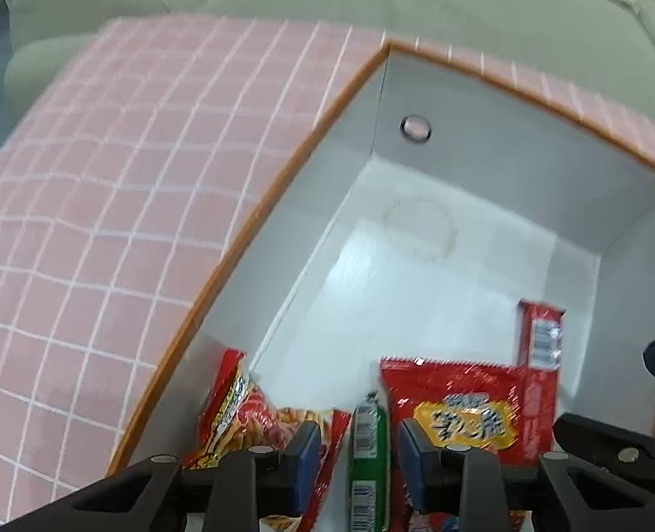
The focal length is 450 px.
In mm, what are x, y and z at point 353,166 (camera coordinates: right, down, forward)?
(18, -73, 317)

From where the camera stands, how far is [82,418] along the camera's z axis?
0.811 feet

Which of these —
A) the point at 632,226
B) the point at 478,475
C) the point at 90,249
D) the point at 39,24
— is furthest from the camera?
the point at 39,24

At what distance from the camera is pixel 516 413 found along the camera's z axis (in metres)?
0.239

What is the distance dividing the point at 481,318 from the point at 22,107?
2.185 ft

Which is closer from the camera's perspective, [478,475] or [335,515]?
[478,475]

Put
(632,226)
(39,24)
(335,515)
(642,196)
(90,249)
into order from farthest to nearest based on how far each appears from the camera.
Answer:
(39,24)
(90,249)
(632,226)
(642,196)
(335,515)

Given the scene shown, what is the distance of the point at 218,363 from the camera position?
0.207m

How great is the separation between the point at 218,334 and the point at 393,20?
0.452 m

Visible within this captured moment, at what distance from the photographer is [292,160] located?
0.202 m

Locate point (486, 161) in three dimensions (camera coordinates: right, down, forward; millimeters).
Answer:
(113, -79, 304)

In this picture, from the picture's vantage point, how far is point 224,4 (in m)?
0.516

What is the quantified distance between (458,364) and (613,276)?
0.474ft

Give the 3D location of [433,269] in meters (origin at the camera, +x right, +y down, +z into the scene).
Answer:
(0.074, 0.002, 0.307)

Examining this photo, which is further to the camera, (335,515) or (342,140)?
(342,140)

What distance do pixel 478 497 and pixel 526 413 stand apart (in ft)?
0.641

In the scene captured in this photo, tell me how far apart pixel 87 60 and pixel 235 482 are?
0.531m

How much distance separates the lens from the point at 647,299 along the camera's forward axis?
0.216 meters

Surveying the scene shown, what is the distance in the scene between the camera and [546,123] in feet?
0.823

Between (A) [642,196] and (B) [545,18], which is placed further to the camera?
(B) [545,18]

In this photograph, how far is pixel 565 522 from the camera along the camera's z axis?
0.193 ft

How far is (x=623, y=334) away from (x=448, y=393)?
0.121m

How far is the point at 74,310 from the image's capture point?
0.284 metres
